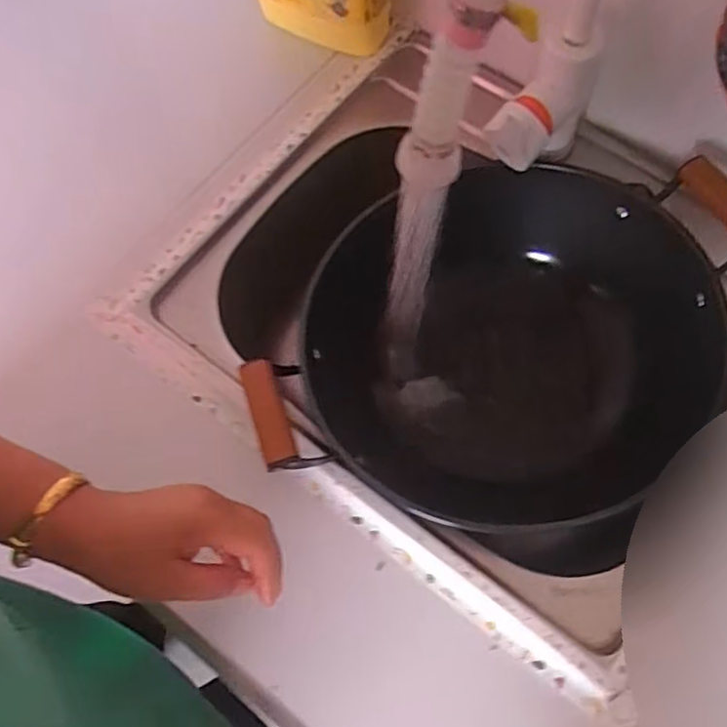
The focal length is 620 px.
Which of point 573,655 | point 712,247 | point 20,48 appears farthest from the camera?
point 20,48

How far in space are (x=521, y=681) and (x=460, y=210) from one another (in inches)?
16.20

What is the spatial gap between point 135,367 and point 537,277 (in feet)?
1.258

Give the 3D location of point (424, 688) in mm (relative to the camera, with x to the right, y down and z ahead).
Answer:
(49, 257, 468)

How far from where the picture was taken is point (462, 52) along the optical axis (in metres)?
0.337

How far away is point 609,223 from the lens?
567 mm

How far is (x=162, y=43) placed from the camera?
1182 millimetres

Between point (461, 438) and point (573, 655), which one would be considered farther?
point (461, 438)

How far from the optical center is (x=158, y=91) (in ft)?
4.167

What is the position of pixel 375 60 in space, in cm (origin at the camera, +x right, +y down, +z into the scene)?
(1.5, -31.5, 66.6)

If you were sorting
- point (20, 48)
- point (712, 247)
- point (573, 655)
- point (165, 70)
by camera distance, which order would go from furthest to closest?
point (20, 48)
point (165, 70)
point (712, 247)
point (573, 655)

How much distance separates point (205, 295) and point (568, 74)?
0.370 m

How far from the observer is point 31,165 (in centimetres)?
151.6

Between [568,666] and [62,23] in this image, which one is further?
[62,23]

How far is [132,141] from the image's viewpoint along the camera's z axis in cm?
135.8

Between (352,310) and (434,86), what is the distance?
276 millimetres

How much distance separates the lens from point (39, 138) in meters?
1.466

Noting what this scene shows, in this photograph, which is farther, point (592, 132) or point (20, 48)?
point (20, 48)

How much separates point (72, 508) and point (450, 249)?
0.406 meters

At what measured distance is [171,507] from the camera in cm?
35.5

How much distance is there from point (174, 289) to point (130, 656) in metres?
0.405

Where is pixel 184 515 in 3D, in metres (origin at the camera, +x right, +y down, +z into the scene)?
(-0.101, 0.088, 0.351)

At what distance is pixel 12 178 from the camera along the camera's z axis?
1.526 metres
